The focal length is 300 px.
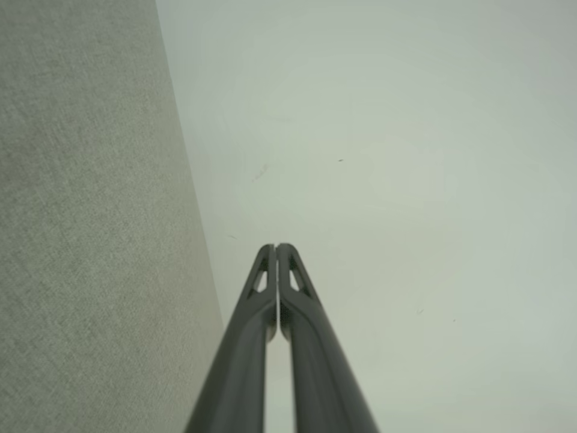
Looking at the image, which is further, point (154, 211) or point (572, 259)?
point (572, 259)

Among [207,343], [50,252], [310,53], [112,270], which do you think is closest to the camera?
[50,252]

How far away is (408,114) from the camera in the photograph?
0.503m

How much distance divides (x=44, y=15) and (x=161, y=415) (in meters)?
0.306

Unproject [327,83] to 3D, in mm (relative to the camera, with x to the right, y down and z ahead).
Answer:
(65, -229, 506)

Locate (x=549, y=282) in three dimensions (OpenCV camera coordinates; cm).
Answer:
(52.8, 13.5, 61.9)

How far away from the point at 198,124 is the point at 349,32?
1.020 ft

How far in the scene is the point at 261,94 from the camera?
0.522 metres

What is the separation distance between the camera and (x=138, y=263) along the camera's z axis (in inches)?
8.44

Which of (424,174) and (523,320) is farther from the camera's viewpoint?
(523,320)

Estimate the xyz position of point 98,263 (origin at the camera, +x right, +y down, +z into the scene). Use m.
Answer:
(-0.115, 0.029, 0.170)

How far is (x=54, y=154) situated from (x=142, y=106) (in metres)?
0.108

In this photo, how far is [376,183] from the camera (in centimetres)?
54.7

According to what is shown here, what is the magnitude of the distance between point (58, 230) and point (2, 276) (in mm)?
34

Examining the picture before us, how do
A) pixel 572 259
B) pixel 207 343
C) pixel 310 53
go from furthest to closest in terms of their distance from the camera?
pixel 572 259 → pixel 310 53 → pixel 207 343

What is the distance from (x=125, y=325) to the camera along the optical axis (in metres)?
0.197

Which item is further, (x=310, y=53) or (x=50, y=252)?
(x=310, y=53)

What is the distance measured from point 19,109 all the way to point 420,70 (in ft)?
1.712

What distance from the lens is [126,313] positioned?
19.8 centimetres

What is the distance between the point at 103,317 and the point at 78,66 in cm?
15.0

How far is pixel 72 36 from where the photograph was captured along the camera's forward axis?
151 millimetres

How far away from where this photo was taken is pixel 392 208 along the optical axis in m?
0.564

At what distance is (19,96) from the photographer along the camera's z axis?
0.119m
